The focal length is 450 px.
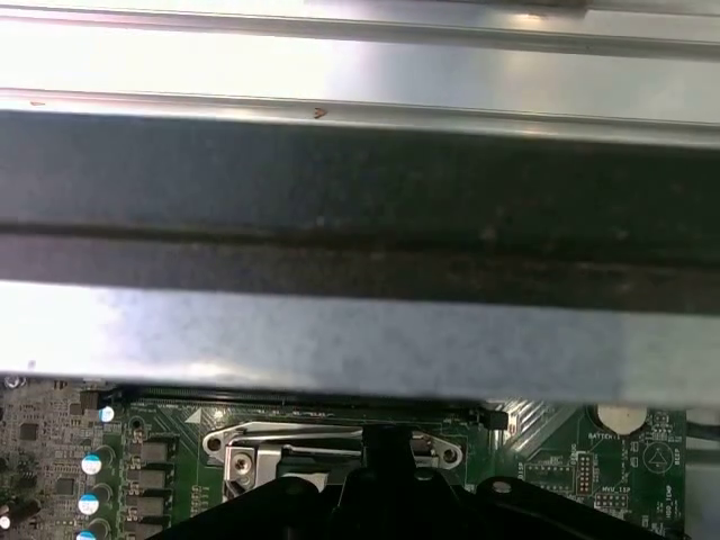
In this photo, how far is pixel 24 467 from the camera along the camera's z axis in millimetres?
176

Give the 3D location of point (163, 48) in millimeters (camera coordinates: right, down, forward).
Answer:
(-92, -107, 210)

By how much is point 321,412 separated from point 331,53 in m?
0.16

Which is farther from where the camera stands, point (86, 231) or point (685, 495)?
point (685, 495)

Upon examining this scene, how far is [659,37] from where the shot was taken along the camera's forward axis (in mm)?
210

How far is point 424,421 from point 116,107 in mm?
199

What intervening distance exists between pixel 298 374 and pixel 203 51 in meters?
0.22

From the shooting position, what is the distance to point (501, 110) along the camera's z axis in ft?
0.69

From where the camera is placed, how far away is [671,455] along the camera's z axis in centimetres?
17.9

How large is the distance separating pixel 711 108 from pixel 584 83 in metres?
0.06

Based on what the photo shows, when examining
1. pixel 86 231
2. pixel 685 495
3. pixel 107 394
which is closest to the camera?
pixel 86 231

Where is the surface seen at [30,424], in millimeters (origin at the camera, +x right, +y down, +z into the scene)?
(-131, 60, 177)

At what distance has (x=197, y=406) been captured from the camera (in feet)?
0.58

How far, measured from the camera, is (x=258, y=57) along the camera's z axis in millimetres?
210

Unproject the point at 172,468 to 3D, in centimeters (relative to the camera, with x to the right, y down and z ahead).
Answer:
(-7.3, 7.7, 17.6)

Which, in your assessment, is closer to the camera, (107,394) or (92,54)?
(107,394)

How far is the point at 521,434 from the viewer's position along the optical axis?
0.18 metres

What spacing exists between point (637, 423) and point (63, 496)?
228mm

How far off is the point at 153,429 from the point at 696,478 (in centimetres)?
23.1

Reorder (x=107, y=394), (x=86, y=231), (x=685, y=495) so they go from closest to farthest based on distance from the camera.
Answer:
(x=86, y=231) → (x=107, y=394) → (x=685, y=495)

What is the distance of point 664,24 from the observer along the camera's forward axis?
211 millimetres

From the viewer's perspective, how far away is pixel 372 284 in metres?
0.03
